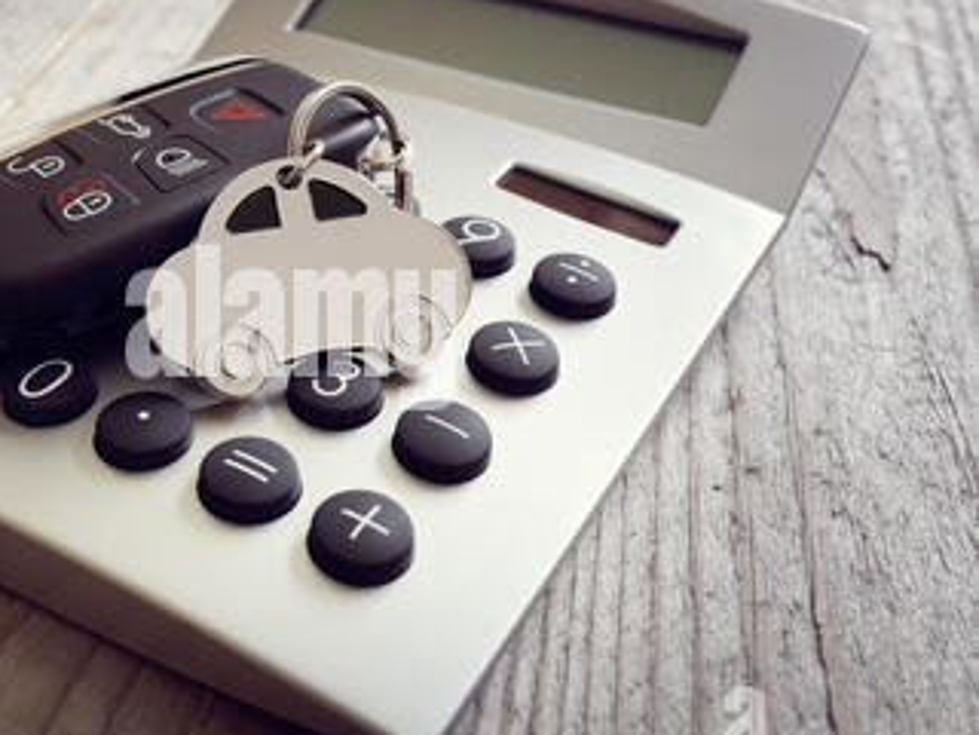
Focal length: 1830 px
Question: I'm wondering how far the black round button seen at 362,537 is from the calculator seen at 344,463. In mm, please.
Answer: 18 millimeters

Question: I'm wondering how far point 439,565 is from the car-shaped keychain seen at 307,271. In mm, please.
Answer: 50 millimeters

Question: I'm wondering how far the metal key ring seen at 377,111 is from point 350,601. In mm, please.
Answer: 82 millimeters

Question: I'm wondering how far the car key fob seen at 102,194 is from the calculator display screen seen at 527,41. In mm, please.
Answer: 120 millimeters

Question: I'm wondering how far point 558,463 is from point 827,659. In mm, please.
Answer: 45 millimeters

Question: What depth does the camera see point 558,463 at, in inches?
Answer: 10.4 inches

